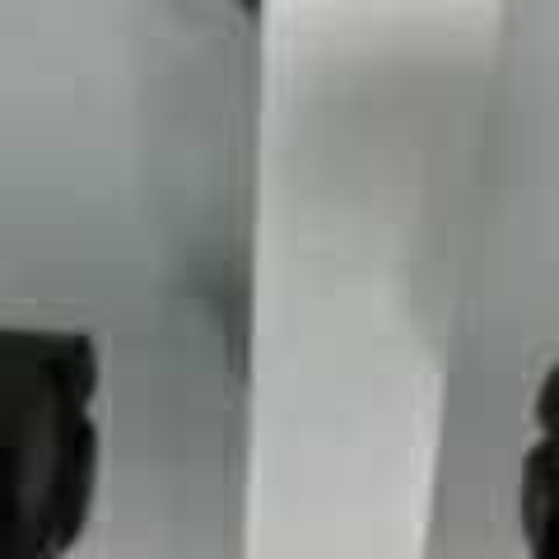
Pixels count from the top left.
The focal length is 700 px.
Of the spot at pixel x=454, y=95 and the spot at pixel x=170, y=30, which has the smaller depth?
The spot at pixel x=454, y=95.
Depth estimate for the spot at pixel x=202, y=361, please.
0.115 m.
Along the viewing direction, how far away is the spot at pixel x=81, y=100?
0.101 m.
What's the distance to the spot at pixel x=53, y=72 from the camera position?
0.099 m.
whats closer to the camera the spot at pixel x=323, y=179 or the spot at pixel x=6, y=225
The spot at pixel x=323, y=179.
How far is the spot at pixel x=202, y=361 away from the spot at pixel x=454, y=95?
0.067 m.
